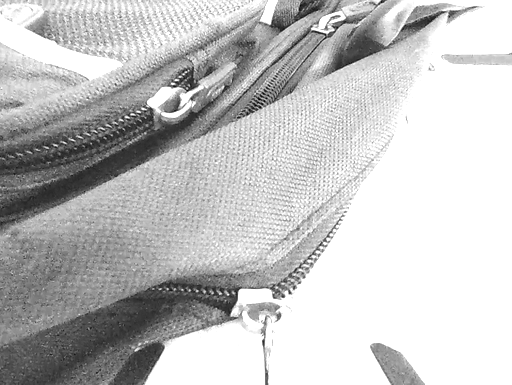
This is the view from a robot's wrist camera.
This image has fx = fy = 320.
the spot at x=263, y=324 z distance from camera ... 7cm
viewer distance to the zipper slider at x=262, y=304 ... 7cm
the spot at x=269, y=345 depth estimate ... 6cm
